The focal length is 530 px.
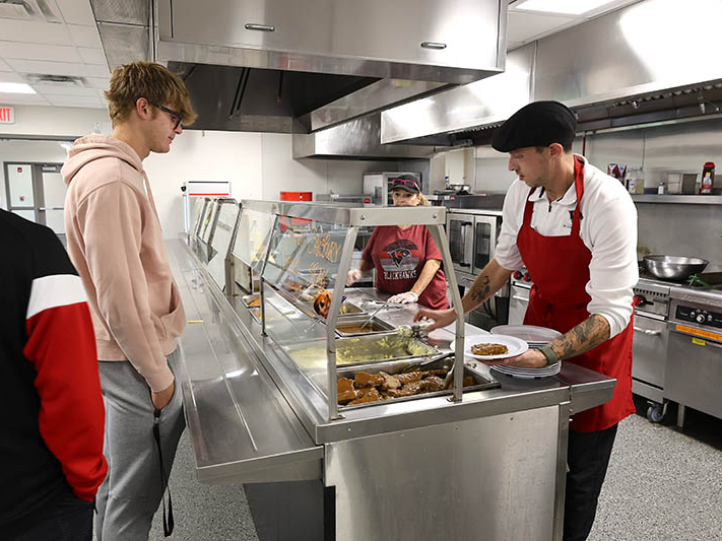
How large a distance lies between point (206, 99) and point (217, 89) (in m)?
0.17

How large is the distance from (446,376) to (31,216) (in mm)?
11818

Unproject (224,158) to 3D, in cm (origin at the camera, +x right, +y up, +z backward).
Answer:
(-213, 175, -826)

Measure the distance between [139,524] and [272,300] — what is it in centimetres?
95

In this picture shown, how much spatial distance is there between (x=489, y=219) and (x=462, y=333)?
3.68 meters

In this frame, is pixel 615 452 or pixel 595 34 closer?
pixel 615 452

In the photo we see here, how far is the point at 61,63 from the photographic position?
17.4ft

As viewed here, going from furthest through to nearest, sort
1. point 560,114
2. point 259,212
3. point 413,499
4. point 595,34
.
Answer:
point 595,34, point 259,212, point 560,114, point 413,499

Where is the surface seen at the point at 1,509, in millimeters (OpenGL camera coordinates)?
(-733, -486, -1063)

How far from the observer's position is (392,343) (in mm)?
2088

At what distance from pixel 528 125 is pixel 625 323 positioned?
0.71 meters

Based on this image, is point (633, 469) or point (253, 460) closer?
point (253, 460)

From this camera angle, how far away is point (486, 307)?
531 centimetres

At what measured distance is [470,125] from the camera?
513 cm

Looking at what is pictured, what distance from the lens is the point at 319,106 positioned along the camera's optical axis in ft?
9.85

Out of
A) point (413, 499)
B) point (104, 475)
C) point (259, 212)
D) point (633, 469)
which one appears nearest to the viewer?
point (104, 475)

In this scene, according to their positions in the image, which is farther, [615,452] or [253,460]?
[615,452]

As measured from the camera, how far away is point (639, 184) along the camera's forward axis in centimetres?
435

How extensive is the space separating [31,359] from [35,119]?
824 cm

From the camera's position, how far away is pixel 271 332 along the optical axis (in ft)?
7.08

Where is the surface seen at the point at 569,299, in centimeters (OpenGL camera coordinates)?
(76, -11, -197)

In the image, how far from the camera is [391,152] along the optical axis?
26.2ft

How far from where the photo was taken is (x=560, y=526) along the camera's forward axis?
69.1 inches
